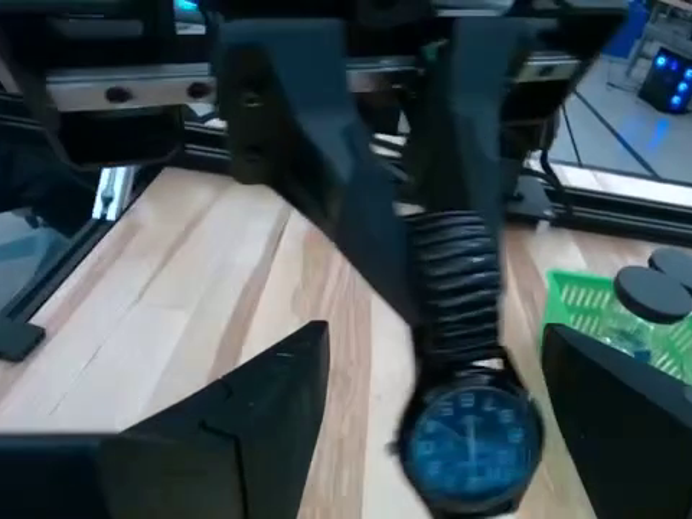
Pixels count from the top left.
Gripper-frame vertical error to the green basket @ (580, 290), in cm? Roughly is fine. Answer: Go 10 cm down.
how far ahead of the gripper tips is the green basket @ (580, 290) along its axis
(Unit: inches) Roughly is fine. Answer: Approx. 10 in.
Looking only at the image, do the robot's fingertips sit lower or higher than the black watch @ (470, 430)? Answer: The robot's fingertips are higher in the image.
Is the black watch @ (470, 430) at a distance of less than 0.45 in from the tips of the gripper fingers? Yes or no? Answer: No
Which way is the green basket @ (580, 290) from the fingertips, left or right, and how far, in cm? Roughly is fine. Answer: Something like 14 cm to the right.
